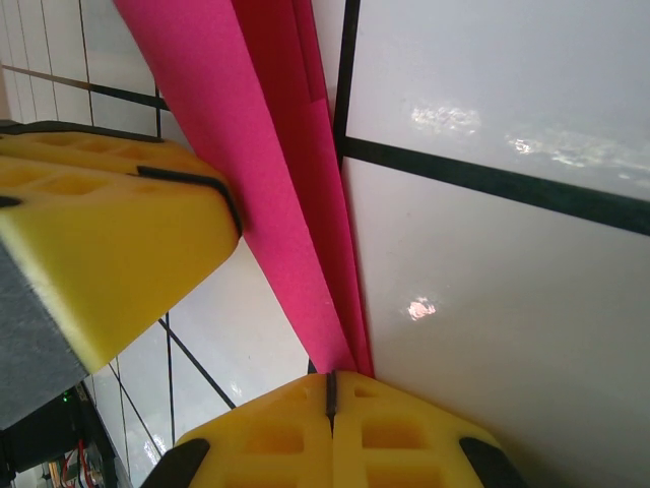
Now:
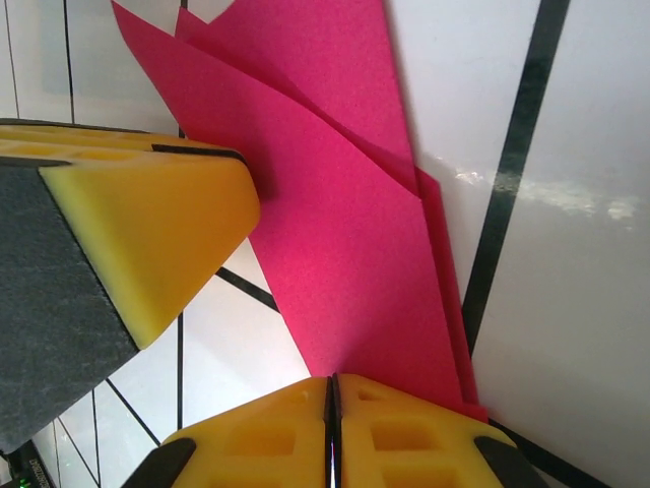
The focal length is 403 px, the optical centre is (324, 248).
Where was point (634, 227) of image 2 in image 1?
out of view
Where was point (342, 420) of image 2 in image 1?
on the gripper
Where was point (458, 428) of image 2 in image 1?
on the gripper
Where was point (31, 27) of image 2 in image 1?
out of view
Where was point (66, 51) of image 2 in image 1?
out of view
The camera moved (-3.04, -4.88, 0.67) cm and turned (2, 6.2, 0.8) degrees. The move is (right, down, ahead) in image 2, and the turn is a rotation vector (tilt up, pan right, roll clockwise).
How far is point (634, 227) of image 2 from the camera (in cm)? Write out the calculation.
Same point in image 1: out of view, so can't triangulate
Depth ≈ 5.4 cm
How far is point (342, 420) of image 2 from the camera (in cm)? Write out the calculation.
Same point in image 1: it moves with the camera, so can't triangulate
Depth ≈ 6.9 cm
